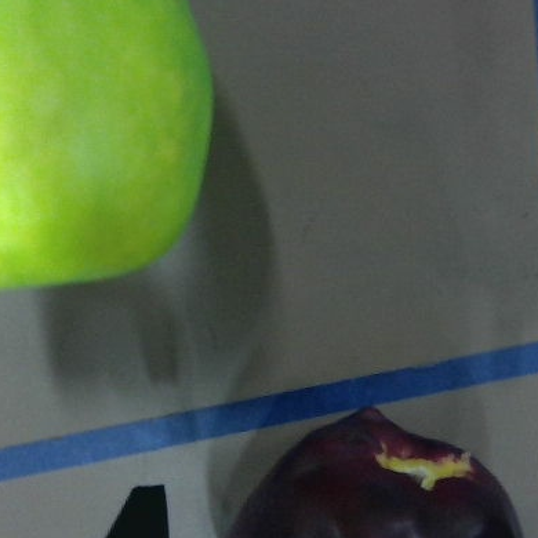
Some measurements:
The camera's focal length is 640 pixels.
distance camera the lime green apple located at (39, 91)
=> 90 mm
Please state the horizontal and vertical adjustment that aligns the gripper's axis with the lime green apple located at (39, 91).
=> 50 mm to the left; 90 mm up
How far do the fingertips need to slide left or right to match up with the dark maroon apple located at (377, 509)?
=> 3 mm to the right
